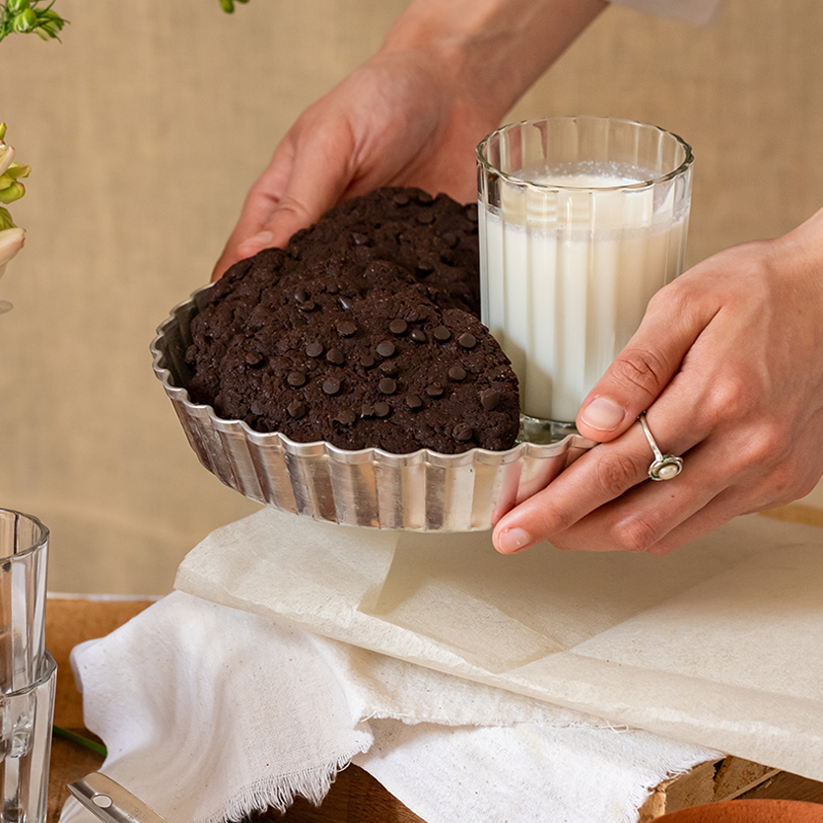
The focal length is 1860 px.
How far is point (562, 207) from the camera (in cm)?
62.3
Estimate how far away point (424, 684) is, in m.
0.618
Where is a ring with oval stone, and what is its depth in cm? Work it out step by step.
Position in the image: (661, 459)
Edge pixels: (640, 416), (670, 480)
Size in the image = sqrt((670 - 640)^2 + (480 - 416)^2) = 71 px
Real size: about 2.3 cm
Distance from the camera = focal length * real size / size in the image = 1860 * 2.3 / 71 = 60.3 cm
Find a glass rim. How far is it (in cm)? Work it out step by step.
Position in the image: (584, 189)
Edge pixels: (478, 154), (693, 158)
Size in the image = sqrt((693 - 478)^2 + (158 - 154)^2) = 215 px
Real size: about 7.3 cm
Distance from the camera = focal length * real size / size in the image = 1860 * 7.3 / 215 = 63.2 cm
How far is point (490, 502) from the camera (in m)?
0.593
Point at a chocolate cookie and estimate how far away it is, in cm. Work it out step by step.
Position in the image: (353, 348)
Edge pixels: (196, 315), (515, 383)
Size in the image = sqrt((515 - 196)^2 + (383 - 315)^2) = 326 px
Real size: about 10.8 cm
Distance from the camera = focal length * real size / size in the image = 1860 * 10.8 / 326 = 61.6 cm
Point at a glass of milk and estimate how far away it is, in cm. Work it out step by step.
Position in the image: (575, 249)
Edge pixels: (533, 439), (604, 119)
Size in the image = sqrt((604 - 533)^2 + (439 - 119)^2) = 328 px
Real size: about 11.2 cm
Distance from the camera = focal length * real size / size in the image = 1860 * 11.2 / 328 = 63.5 cm
